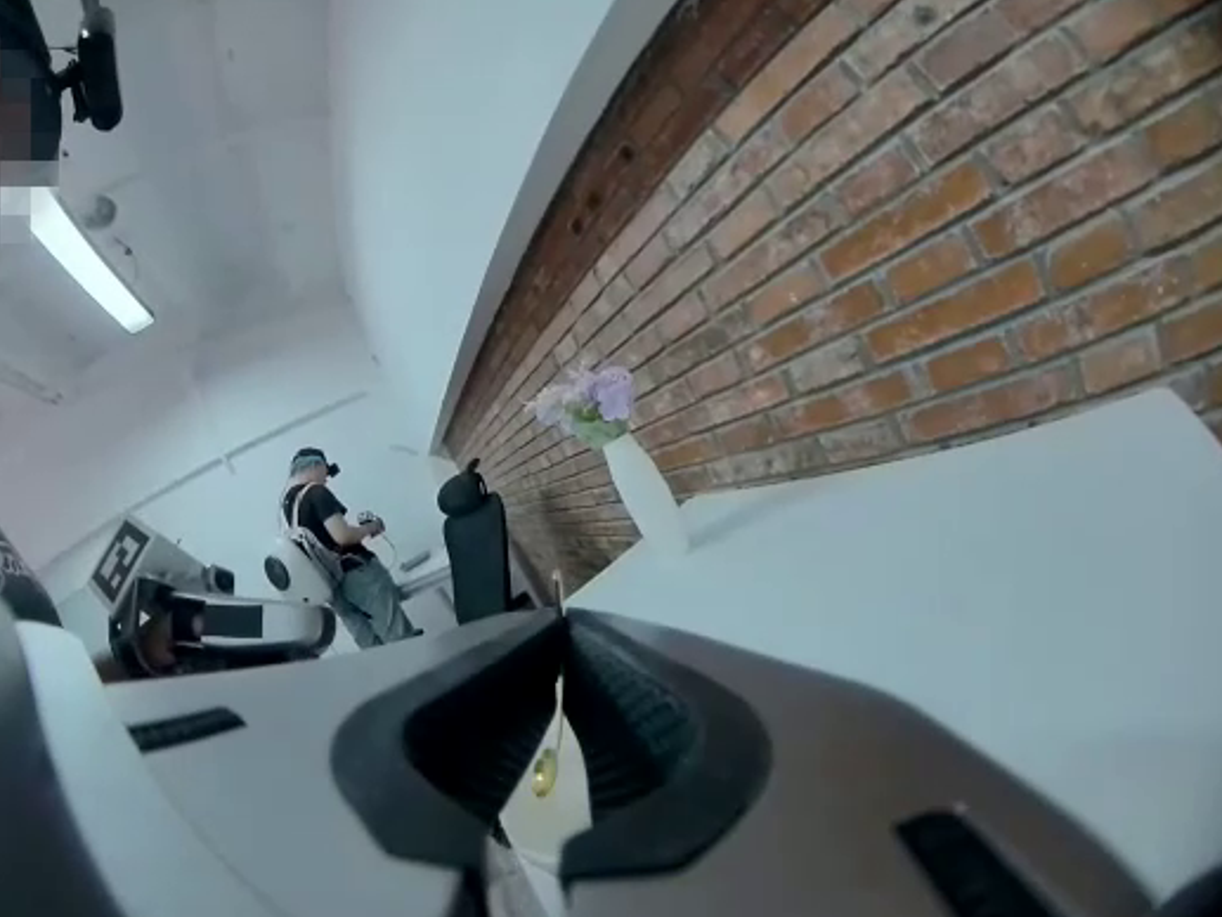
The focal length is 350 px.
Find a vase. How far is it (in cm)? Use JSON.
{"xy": [641, 485], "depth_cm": 54.0}
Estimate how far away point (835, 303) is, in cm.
38.8
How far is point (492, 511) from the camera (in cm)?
121.8
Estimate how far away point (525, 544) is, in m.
2.12
